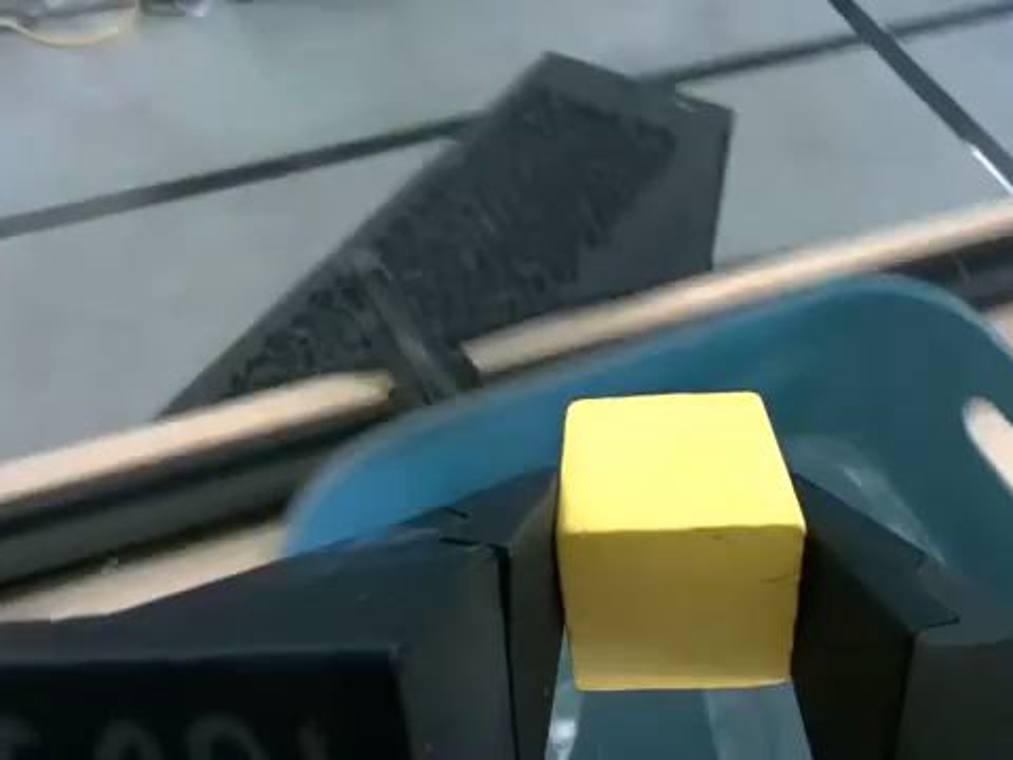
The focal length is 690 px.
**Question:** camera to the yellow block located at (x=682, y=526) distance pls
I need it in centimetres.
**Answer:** 8.1

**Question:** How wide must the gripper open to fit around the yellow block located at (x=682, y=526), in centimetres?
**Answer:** 2.9

